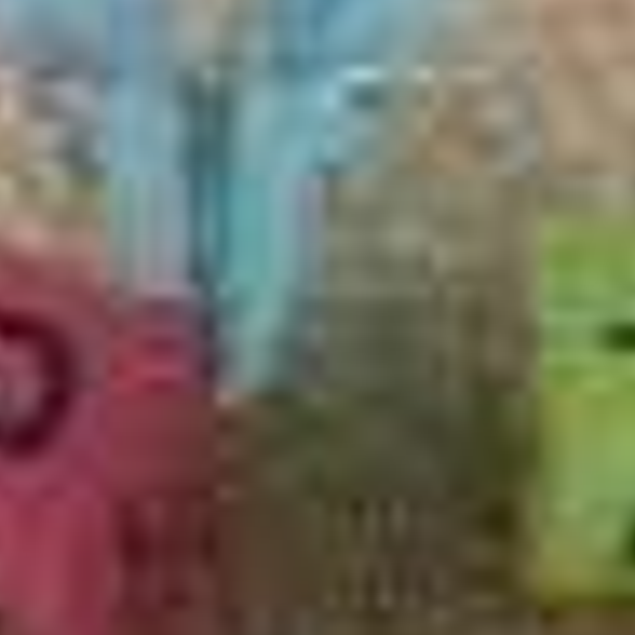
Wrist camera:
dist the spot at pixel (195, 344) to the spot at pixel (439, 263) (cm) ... 4.7
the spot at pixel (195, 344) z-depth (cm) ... 17.5
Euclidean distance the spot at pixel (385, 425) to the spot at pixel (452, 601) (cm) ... 2.6
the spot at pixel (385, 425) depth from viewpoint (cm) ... 19.4
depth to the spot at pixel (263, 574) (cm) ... 18.3
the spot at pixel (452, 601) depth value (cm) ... 18.1
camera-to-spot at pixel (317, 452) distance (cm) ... 19.2
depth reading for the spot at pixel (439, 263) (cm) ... 20.8
